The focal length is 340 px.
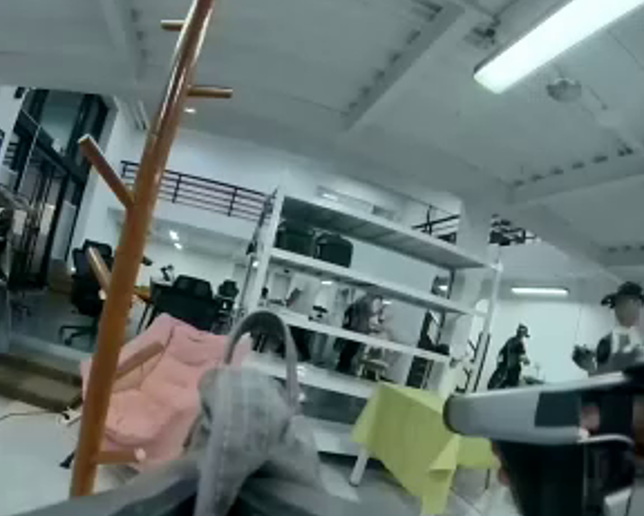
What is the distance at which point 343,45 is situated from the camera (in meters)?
2.155

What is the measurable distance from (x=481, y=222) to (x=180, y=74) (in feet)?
11.126

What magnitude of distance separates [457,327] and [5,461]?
325.7cm

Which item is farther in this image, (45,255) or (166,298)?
(45,255)

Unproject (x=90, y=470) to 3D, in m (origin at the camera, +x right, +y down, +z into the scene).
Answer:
(-0.259, 0.251, 0.280)

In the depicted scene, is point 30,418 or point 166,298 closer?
point 30,418

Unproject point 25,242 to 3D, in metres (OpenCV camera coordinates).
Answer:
(-3.933, -0.376, 3.437)

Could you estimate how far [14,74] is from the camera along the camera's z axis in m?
1.980

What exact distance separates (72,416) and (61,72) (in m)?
2.747

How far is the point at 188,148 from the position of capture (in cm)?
578.2

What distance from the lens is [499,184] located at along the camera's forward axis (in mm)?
3392

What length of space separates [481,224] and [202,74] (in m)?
2.777

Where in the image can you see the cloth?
[240,418]

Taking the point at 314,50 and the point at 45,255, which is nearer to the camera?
the point at 314,50

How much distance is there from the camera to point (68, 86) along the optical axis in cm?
221.1

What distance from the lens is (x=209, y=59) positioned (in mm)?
2317

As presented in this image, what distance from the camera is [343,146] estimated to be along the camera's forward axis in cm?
295.4

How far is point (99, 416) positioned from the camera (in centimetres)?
29.4
